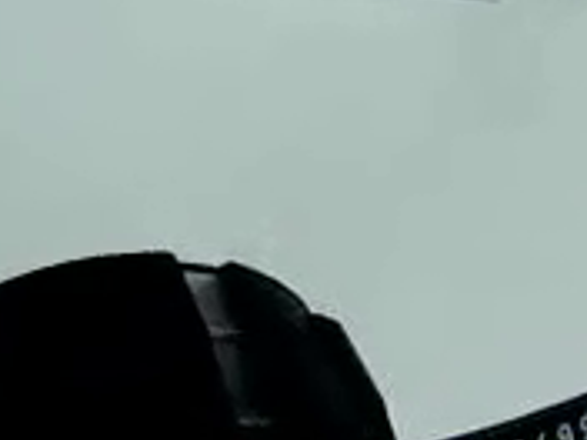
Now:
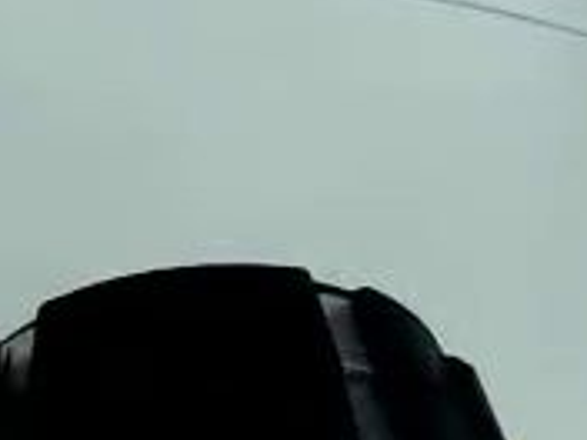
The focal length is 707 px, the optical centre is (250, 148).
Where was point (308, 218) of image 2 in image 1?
[200, 204]
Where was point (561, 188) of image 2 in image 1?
[446, 148]
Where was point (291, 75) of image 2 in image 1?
[173, 69]
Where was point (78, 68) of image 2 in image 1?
out of view
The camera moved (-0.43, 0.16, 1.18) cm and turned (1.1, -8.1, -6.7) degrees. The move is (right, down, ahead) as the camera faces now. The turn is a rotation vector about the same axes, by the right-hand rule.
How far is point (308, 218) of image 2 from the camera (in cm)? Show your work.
In image 1: (200, 204)
Lens distortion: small
Corrected for the turn = (200, 204) rotated by (-1.1, 8.1, 6.7) degrees = (293, 217)
Disparity in x = 293 - 308 = -15 px
Pixels from centre = 293 - 250 = 43 px
Depth = (focal length · move right - pixels from centre · move ahead) / disparity = (707 · (-0.43) - 43 · 1.18) / (-15) = (-304.01 - 50.74) / (-15) = -354.75 / (-15) = 23.6 cm
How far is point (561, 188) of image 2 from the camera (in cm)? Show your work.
In image 1: (446, 148)
Lens distortion: too large to triangulate
Depth by eye ≈ 30.2 cm
